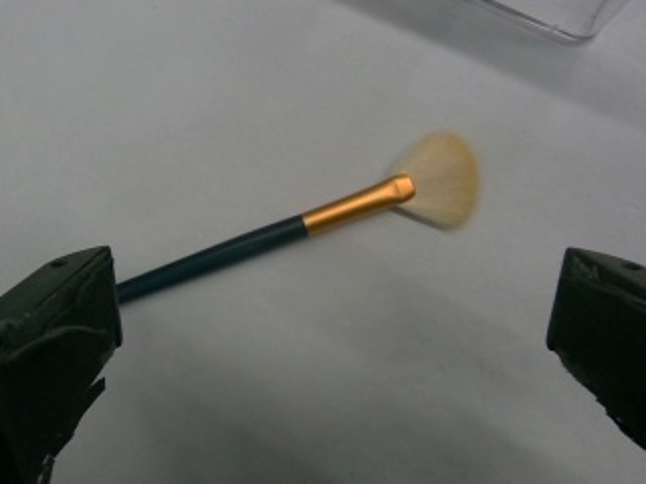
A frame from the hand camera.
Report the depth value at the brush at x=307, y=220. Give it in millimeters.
137
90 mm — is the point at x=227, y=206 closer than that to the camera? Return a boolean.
false
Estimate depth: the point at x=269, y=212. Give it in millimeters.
144
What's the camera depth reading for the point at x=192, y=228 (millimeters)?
144
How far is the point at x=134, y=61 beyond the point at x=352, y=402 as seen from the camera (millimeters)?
24
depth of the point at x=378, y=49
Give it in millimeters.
155
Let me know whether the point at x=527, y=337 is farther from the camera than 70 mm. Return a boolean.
true
